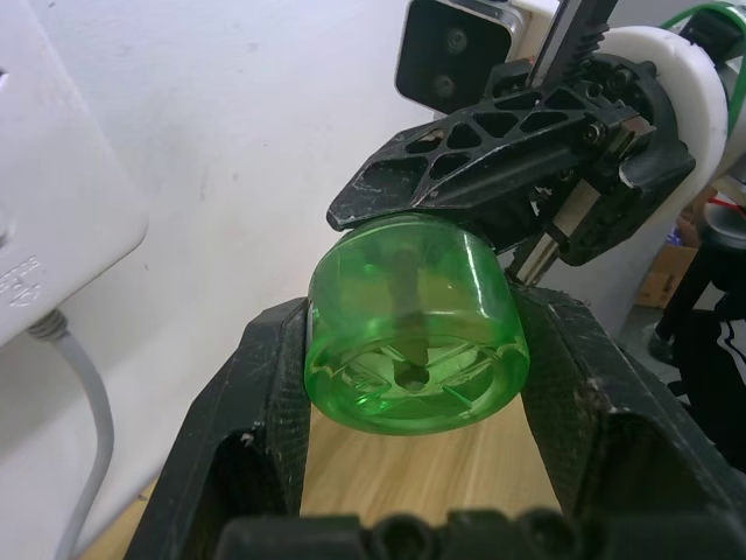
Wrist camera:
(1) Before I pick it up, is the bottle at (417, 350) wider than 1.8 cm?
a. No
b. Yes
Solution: b. Yes
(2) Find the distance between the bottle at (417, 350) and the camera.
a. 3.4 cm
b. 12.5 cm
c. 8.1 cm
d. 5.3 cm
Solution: c. 8.1 cm
